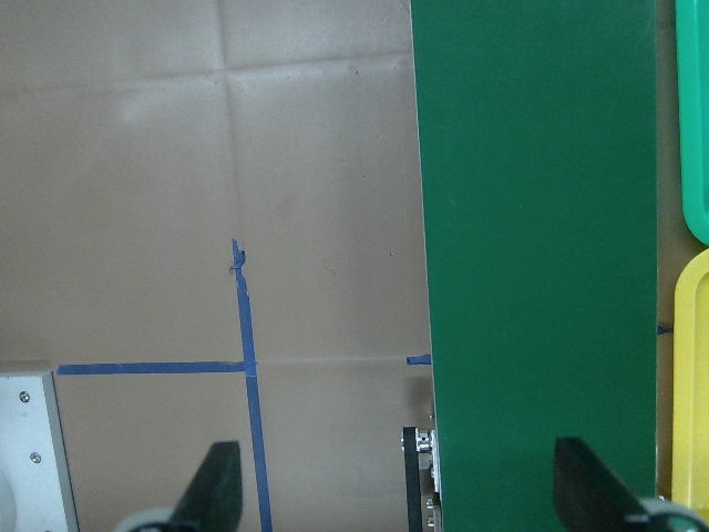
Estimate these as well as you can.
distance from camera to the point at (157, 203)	17.3 inches
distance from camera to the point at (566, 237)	13.2 inches
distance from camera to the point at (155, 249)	17.5 inches
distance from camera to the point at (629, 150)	12.7 inches
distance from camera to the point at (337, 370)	17.4 inches
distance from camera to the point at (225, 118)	16.6 inches
